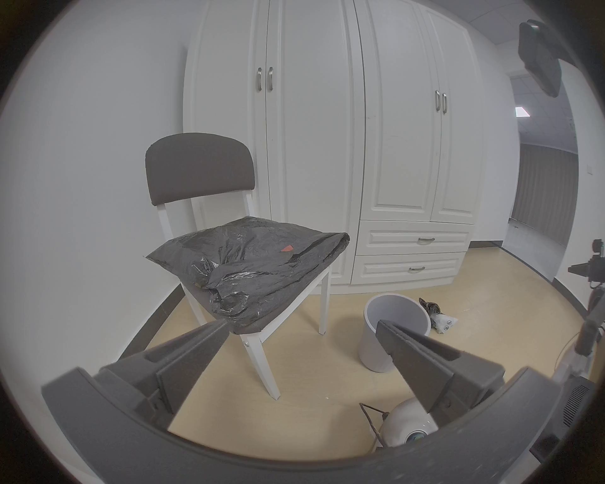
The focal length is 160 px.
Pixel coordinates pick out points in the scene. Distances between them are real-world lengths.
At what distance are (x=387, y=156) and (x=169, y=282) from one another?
1.284 m

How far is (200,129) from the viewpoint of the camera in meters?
0.554

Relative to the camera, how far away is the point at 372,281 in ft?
2.817

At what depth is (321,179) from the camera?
2.123 ft

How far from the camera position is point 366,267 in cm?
81.8

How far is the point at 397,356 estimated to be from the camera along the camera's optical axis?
67mm

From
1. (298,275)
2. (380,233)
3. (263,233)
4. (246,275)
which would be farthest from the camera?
(380,233)

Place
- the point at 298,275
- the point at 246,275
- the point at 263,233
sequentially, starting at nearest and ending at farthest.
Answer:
1. the point at 246,275
2. the point at 298,275
3. the point at 263,233

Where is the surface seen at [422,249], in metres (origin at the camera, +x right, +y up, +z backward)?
(0.661, -0.036, -0.768)

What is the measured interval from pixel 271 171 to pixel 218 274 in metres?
0.520

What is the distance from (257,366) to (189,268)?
257 millimetres

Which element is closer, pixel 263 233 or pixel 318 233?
pixel 263 233

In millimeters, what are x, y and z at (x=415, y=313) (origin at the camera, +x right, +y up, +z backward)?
(414, -254, -487)

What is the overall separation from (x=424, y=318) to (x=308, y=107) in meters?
0.881

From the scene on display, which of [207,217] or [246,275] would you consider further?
[207,217]

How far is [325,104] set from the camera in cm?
51.7

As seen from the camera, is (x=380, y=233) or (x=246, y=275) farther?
(x=380, y=233)

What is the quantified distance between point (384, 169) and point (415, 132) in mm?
235

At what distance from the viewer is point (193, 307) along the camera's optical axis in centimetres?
53.5

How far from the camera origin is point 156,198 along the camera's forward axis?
347 mm

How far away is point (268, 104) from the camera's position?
52.0 centimetres

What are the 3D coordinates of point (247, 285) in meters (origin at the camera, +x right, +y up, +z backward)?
(-0.077, -0.061, -0.221)

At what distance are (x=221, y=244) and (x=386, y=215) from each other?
2.257ft
